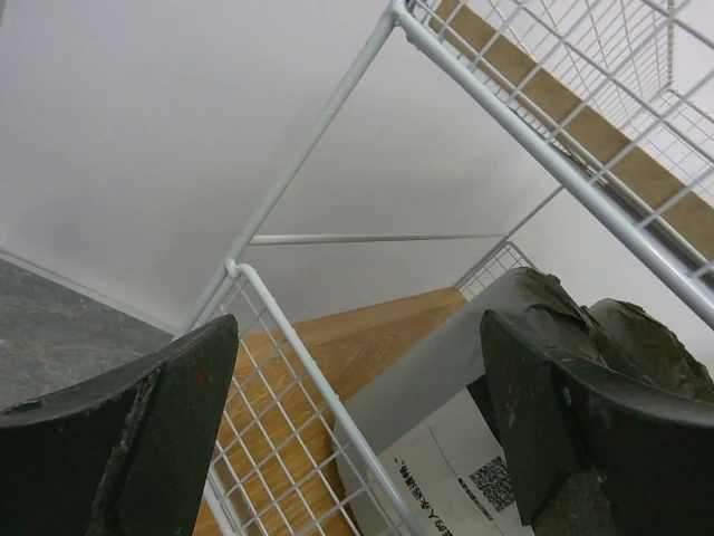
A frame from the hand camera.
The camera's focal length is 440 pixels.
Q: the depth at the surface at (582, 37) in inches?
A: 12.8 in
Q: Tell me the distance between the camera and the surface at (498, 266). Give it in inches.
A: 18.9 in
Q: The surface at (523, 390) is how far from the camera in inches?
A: 4.0 in
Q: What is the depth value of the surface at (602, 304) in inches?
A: 9.7 in
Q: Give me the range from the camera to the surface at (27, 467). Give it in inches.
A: 2.5 in
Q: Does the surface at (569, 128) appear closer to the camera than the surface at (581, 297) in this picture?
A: Yes
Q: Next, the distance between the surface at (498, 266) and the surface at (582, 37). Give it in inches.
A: 9.1 in
